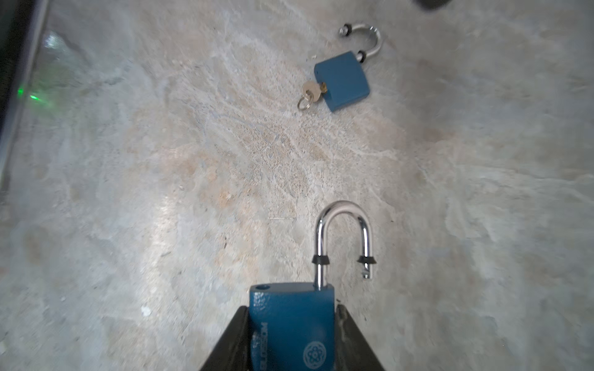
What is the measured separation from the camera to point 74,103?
0.188 meters

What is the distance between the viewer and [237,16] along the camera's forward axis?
20.9 cm

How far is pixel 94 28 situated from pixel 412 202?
34.2 cm

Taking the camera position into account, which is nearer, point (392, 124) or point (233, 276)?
point (233, 276)

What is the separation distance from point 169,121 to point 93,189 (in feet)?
0.280

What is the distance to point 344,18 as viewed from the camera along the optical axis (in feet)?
0.725

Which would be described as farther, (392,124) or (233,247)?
(392,124)

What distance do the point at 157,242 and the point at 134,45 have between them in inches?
6.88

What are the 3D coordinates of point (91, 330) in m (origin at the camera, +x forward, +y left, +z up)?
(0.175, 0.164, -0.102)

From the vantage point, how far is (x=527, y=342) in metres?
0.210

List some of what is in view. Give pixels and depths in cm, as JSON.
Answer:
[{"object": "blue padlock", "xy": [291, 328], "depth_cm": 8.3}, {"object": "brass key", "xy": [313, 91], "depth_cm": 20.2}]

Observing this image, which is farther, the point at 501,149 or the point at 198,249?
the point at 501,149

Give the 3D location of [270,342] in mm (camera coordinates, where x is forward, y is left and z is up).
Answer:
(82, 6, -52)

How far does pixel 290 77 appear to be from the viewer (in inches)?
8.25

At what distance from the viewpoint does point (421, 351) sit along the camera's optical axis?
19.9 cm

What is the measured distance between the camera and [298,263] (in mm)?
195

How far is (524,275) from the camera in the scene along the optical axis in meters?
0.216

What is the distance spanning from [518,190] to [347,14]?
0.253 metres
